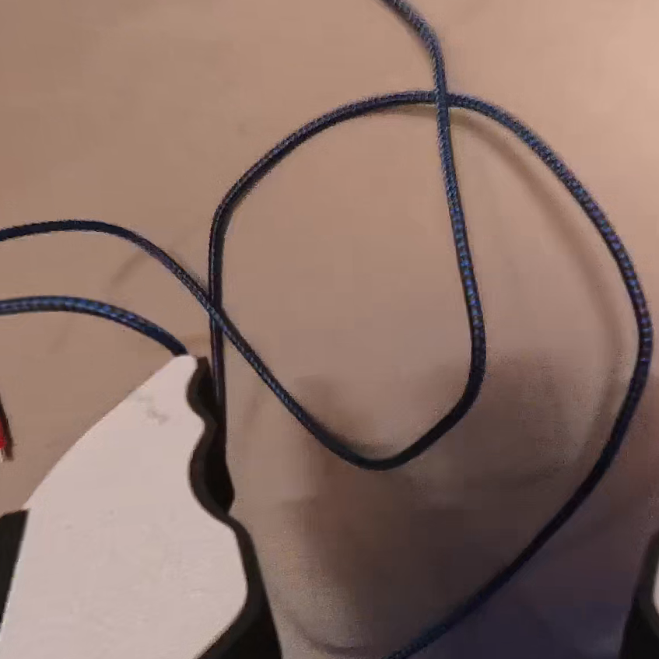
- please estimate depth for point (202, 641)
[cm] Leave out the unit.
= 6.9
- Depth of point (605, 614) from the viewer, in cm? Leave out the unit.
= 18.6
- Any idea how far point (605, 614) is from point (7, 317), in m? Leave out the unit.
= 0.248
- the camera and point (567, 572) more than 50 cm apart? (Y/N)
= N
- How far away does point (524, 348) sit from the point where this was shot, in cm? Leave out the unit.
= 18.7
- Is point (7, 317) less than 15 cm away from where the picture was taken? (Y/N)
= N
